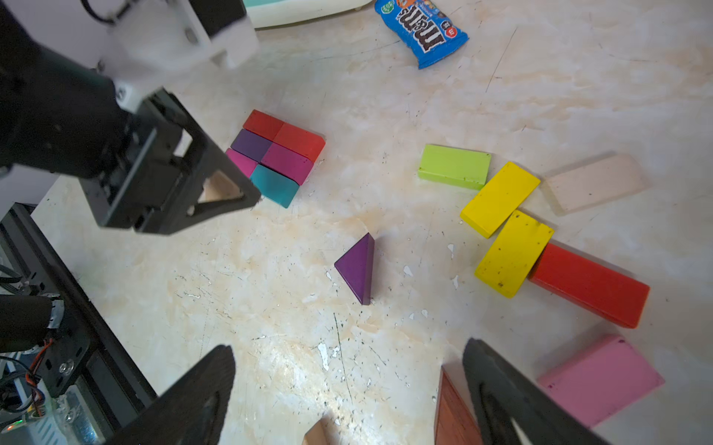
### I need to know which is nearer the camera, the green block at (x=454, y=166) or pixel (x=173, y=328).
The green block at (x=454, y=166)

